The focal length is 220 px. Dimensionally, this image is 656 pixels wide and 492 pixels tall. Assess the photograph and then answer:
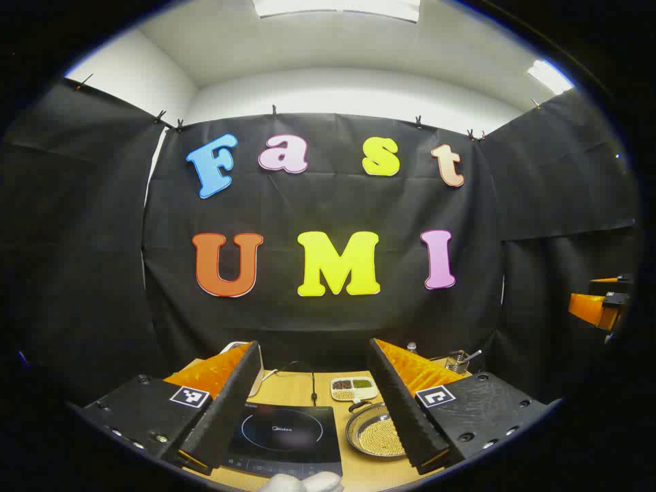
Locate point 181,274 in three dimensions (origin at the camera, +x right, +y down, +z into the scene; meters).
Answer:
(-0.623, 0.135, 0.776)

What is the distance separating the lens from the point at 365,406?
0.494 m

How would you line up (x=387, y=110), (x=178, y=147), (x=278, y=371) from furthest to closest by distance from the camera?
1. (x=387, y=110)
2. (x=178, y=147)
3. (x=278, y=371)

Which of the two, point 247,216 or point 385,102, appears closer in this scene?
point 247,216

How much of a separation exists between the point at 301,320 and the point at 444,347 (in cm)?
70.3

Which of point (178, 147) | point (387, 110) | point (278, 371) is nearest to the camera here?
point (278, 371)

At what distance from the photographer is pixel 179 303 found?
2.494ft

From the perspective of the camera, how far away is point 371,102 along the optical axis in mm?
983

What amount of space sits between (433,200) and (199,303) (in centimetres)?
114.9

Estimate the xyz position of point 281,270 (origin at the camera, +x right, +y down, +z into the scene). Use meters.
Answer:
(-0.178, 0.106, 0.825)

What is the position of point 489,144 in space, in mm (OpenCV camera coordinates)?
(988, -701, 919)

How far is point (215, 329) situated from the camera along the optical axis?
2.530ft

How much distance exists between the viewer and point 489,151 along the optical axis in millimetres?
932

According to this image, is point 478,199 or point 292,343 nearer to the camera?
point 292,343

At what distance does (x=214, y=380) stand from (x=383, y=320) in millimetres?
860

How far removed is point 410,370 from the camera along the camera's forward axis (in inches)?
3.78

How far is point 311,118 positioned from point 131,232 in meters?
1.021

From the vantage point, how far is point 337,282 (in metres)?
0.842

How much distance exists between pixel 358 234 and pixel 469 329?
2.578ft

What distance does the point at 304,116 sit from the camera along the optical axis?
896mm

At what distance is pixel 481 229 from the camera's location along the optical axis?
0.917 m

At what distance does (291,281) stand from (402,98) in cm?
134.4
